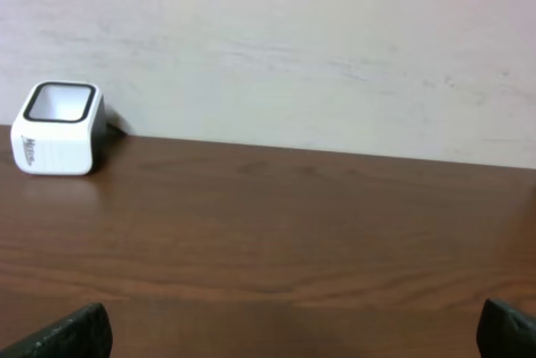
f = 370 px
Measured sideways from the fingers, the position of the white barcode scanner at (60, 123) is 27.1 cm left.
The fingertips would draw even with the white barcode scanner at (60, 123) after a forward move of 35.2 cm.
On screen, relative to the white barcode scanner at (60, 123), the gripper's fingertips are lower.
